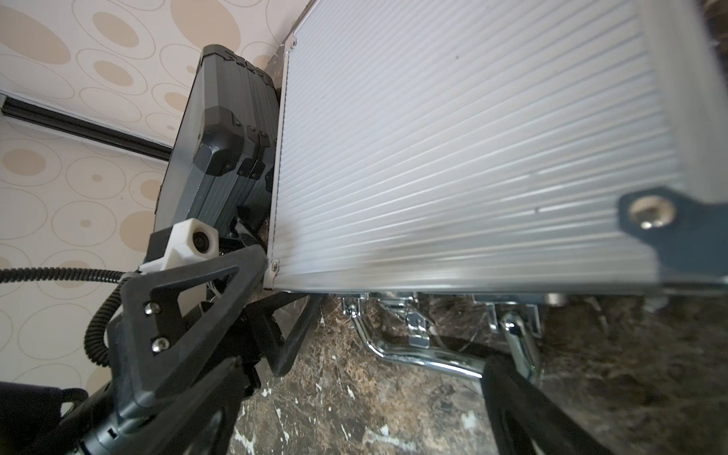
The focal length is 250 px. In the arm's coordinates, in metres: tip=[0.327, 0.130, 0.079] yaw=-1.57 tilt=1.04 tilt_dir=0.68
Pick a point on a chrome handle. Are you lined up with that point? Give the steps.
Chrome handle: pixel (413, 359)
Spot straight below the gripper: (451, 350)
Offset right in the image ≈ -0.023 m
Offset up in the image ≈ -0.007 m
Image right, in the arm's axes = (cos(yaw), sin(yaw)) = (cos(-1.57), sin(-1.57)) = (0.001, -1.000)
Image up, in the arm's axes = (-sin(yaw), cos(yaw)) = (1.000, 0.001)
Move = offset right × image right + offset up × image up = -0.023 × (0.001, -1.000) + (-0.007) × (1.000, 0.001) = (-0.007, 0.023) m
Goal = tip + move = (0.327, 0.130) + (-0.007, 0.023) = (0.320, 0.153) m
Distance to move = √((-0.007)² + 0.023²) = 0.024 m
Lined up (within 0.02 m)? 0.024 ≥ 0.02, so no
